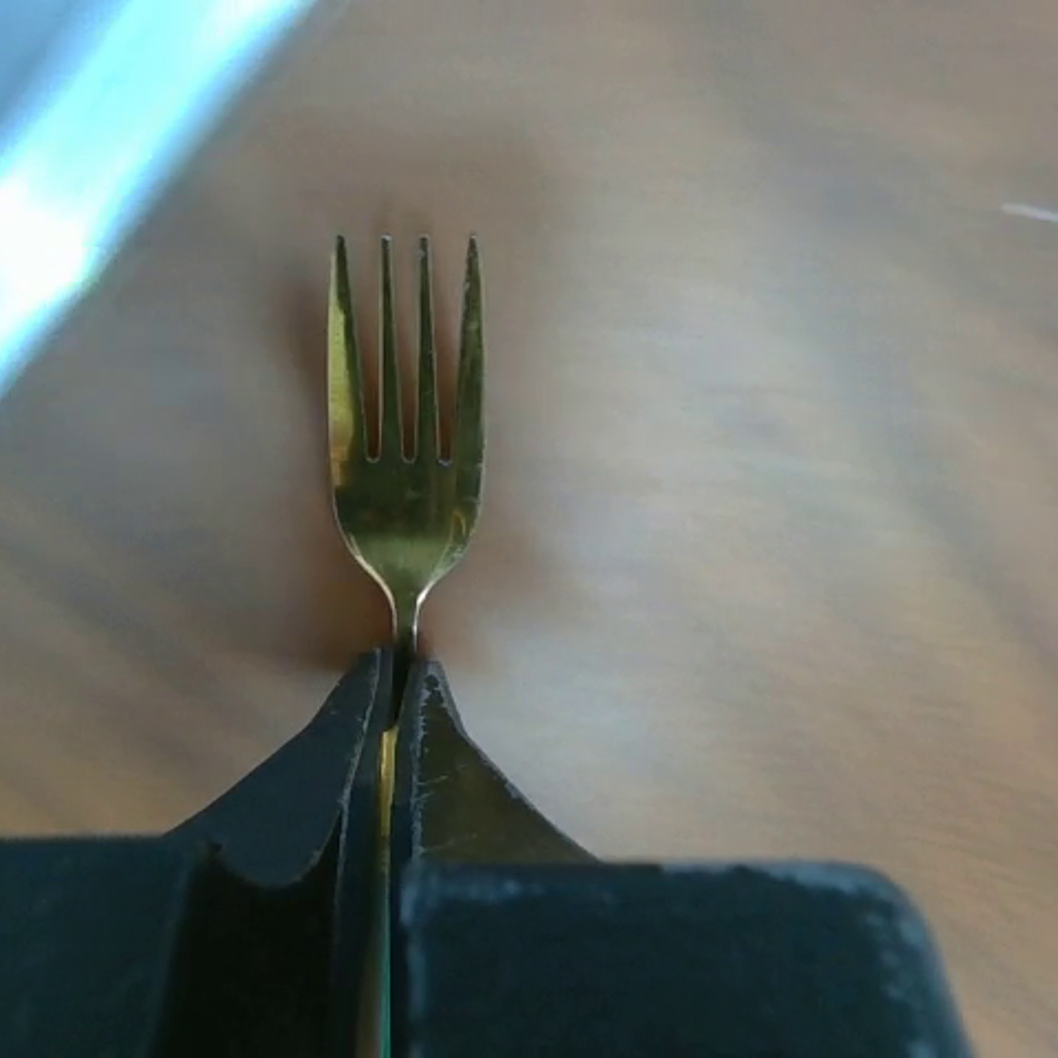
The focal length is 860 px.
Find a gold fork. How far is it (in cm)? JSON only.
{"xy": [406, 505], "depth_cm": 13.6}
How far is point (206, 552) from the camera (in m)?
0.144
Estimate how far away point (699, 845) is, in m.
0.172
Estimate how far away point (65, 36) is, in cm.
11.4
